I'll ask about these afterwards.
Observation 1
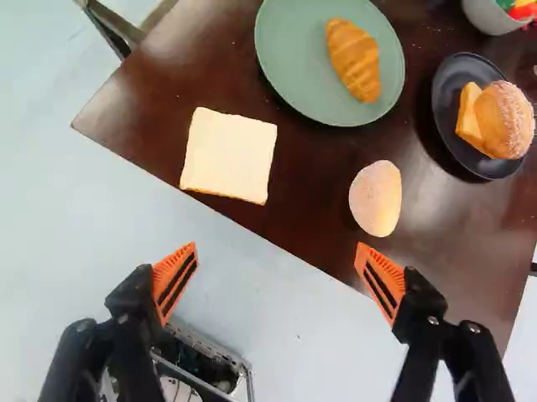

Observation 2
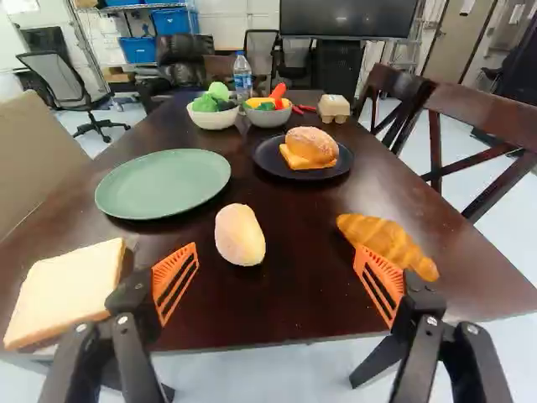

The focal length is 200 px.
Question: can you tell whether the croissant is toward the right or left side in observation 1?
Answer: right

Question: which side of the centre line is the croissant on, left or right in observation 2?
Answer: right

